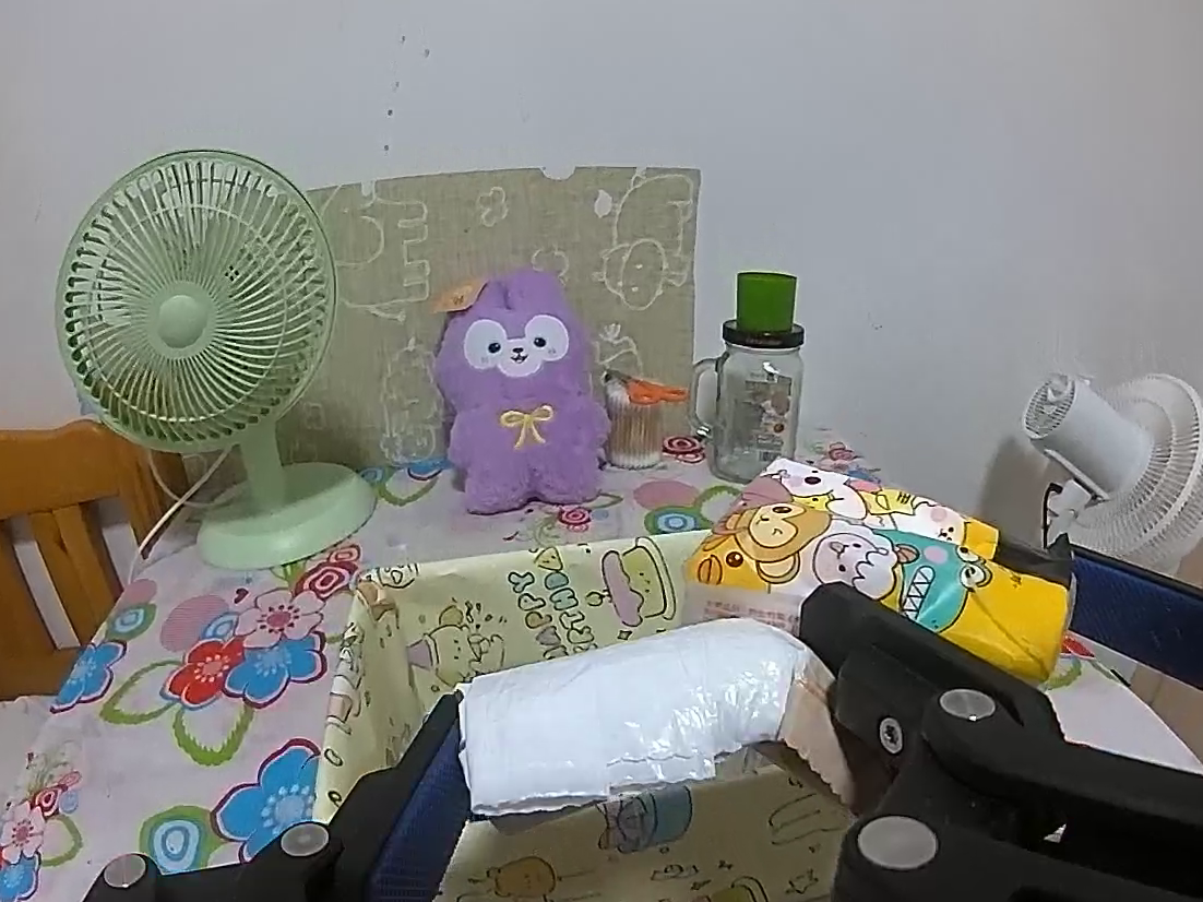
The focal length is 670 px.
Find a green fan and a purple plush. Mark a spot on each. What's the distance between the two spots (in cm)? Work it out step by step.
Green fan: pixel (195, 279), depth ≈ 32.1 cm
Purple plush: pixel (511, 362), depth ≈ 53.6 cm
Difference across the image ≈ 16.6 cm
Depth difference = 53.6 - 32.1 = 21.5 cm
Straight-line distance = sqrt(difference across the image^2 + depth difference^2) = sqrt(16.6^2 + 21.5^2) = 27.2 cm
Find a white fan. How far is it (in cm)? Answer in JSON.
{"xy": [1142, 451], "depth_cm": 67.2}
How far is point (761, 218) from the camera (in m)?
0.635
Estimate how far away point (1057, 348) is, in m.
0.812
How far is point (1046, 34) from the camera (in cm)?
58.6
